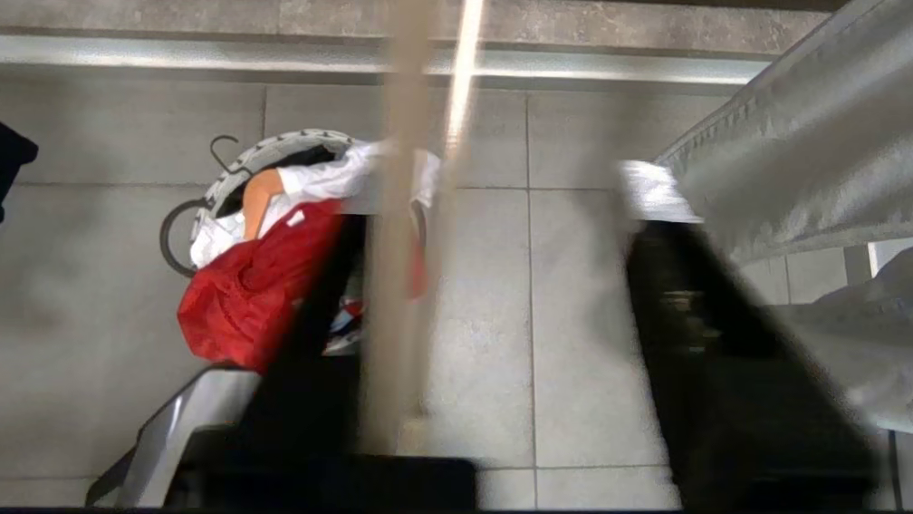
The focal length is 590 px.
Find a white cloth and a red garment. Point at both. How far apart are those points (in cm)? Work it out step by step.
White cloth: at (333, 179), depth ~ 95.0 cm
Red garment: at (249, 287), depth ~ 89.4 cm
Gap in the image plane ~ 20.4 cm
Depth gap = 95.0 - 89.4 = 5.6 cm
Distance = sqrt(gap in the image plane**2 + depth gap**2) = sqrt(20.4**2 + 5.6**2) = 21.2 cm
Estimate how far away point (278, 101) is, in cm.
130.8
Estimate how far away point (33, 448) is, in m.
1.162
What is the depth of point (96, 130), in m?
1.259
